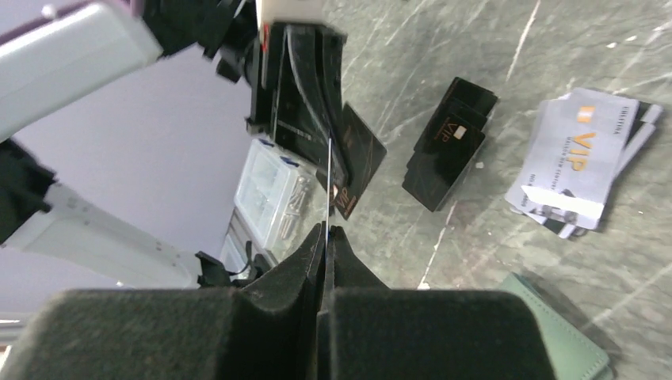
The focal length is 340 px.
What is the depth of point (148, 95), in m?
0.626
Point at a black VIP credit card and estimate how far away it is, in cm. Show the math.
Position in the image: (437, 164)
Edge pixels: (416, 198), (465, 122)
Span in the image = √((465 − 416)² + (198 − 122)²) = 90 px
Actual span ≈ 8.6 cm
Distance = focal length × actual span / span in the image = 340 × 8.6 / 90 = 32.5 cm
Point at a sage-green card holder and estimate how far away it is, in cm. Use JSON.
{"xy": [579, 360], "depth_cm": 20.7}
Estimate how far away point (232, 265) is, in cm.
72.8
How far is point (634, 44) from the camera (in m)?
0.225
